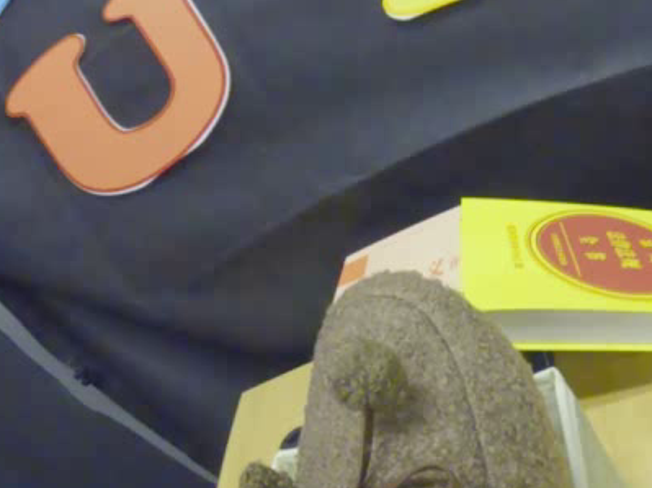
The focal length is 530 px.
**Question:** Tell me the distance between the camera and point (473, 286). Tell me briefly.
**Answer:** Depth: 33.4 cm.

**Question:** Does the gap between the lens and point (526, 137) exceed 100 cm? True or false?
**Answer:** false

**Question:** Relative to the camera, is point (437, 116) nearer than point (154, 475)? True or false?
**Answer:** true

**Question:** Compared with point (598, 377), is point (526, 474) closer to the camera? True or false?
**Answer:** true

**Question:** I'd like to know the distance between point (526, 474) and point (154, 475). Tell me briefly.
**Answer:** Roughly 90.3 cm in a straight line.

**Question:** How far does the camera sit from point (489, 270)? Tell me briefly.
**Answer:** Roughly 34.9 cm.

